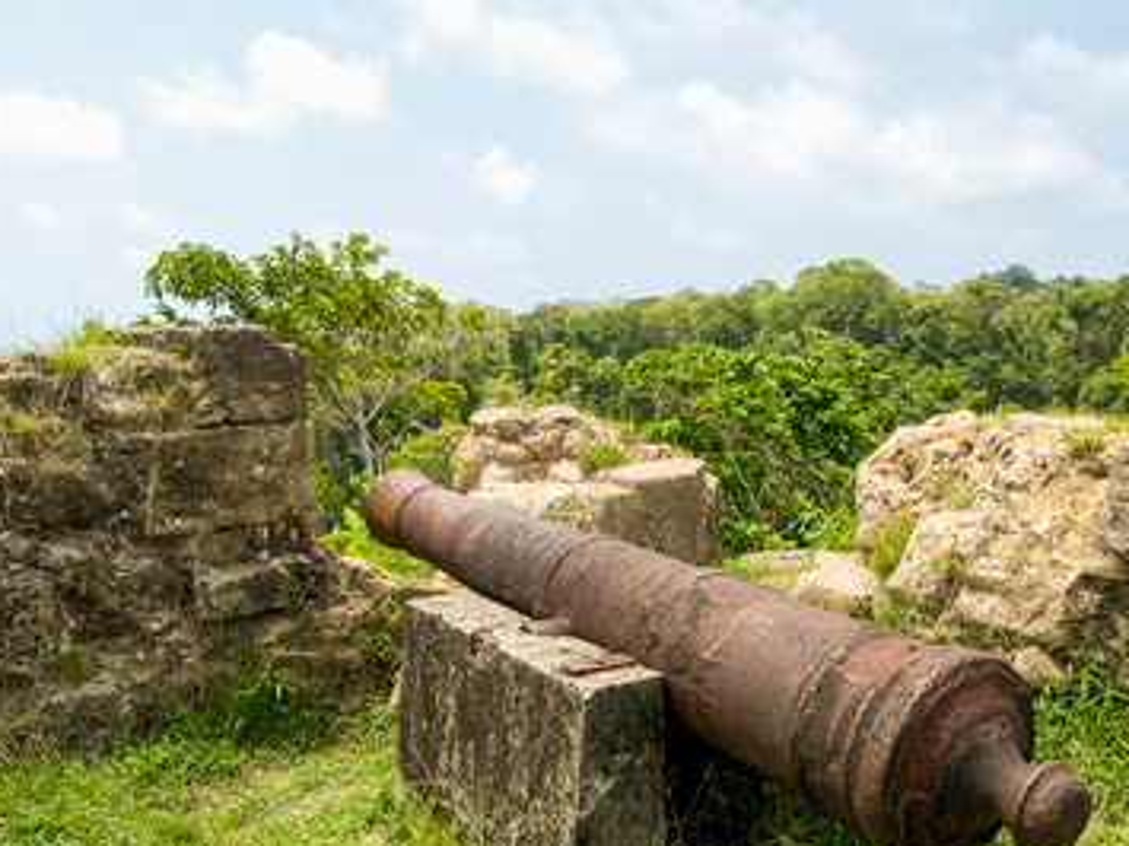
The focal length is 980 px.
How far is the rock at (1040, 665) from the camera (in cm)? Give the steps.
Edge pixels: (1018, 648), (1059, 686)
Actual size: about 23.0 cm
Size in pixels = sqrt((1059 - 1018)^2 + (686 - 648)^2) = 56 px
Depth = focal length * actual size / size in pixels = 980 * 23.0 / 56 = 402.5 cm
